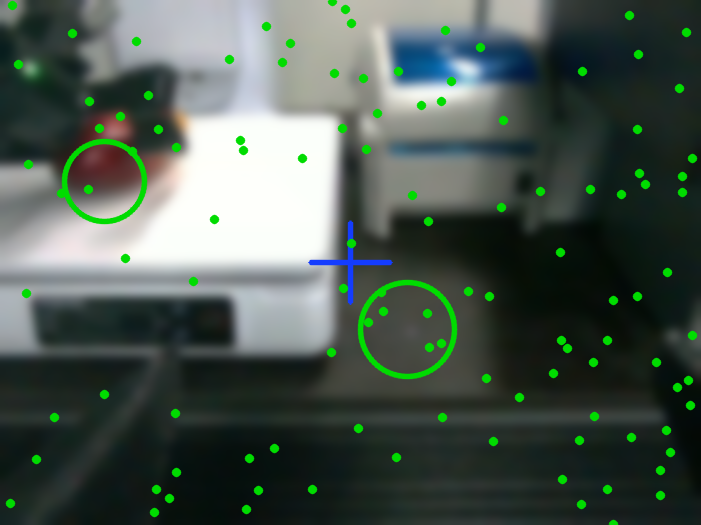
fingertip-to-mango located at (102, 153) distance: 369 mm
